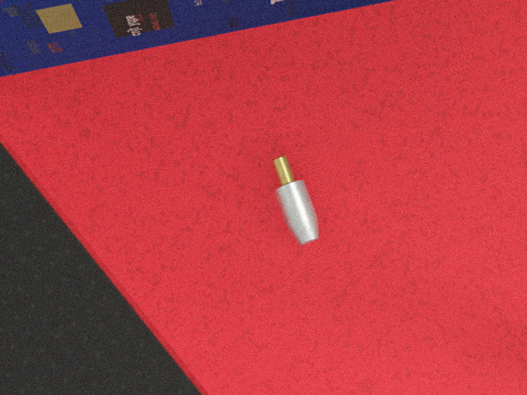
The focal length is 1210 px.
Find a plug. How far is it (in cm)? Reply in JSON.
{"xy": [295, 203], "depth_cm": 42.2}
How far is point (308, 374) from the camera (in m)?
0.42
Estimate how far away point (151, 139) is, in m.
0.44
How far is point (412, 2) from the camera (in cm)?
44.5
